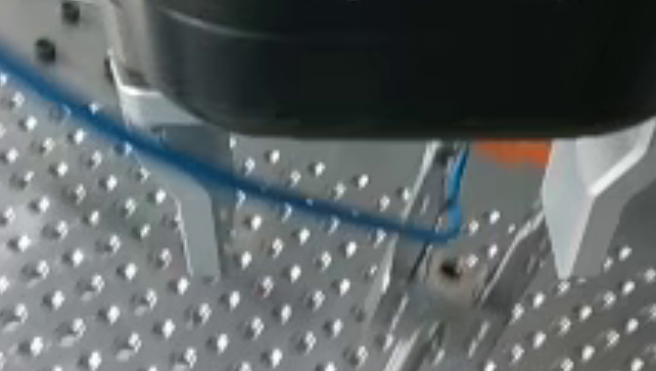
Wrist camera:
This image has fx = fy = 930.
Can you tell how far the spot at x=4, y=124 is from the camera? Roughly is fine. 38 cm.
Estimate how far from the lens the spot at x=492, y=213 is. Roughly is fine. 41 cm.
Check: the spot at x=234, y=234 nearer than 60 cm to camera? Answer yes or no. Yes.
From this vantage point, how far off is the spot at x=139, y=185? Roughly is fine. 37 cm.
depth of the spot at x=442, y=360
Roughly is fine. 35 cm.
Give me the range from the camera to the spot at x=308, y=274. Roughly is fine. 36 cm.
